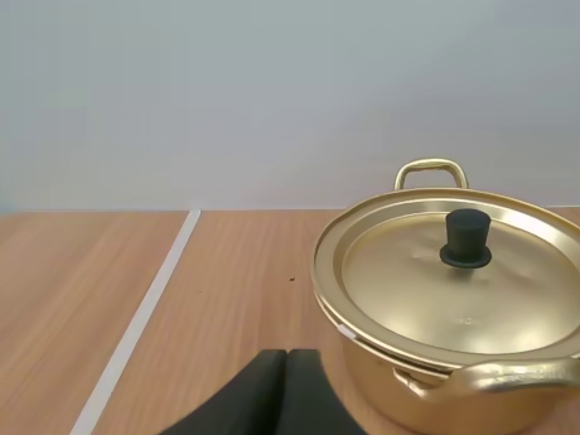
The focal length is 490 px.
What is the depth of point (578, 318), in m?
0.234
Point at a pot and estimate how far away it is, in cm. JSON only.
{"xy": [474, 304], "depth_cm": 24.0}
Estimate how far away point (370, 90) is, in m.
0.418
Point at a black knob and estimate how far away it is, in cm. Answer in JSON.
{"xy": [465, 251], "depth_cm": 25.9}
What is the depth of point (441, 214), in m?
0.330
